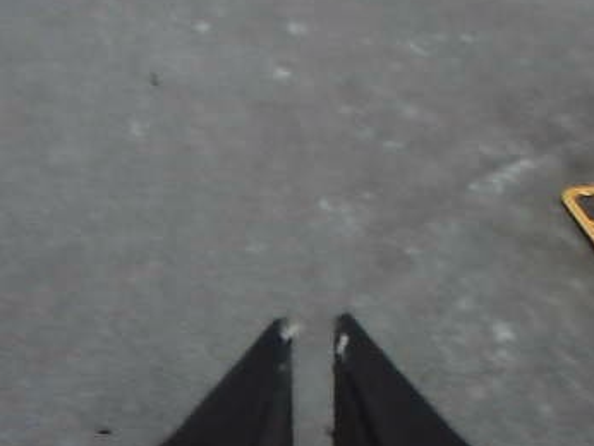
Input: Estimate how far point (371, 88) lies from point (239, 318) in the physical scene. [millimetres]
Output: It comes to 215 mm.
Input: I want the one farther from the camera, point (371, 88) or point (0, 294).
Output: It would be point (371, 88).
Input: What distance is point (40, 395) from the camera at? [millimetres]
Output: 271 mm, roughly.
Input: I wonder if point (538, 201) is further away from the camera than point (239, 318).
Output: yes
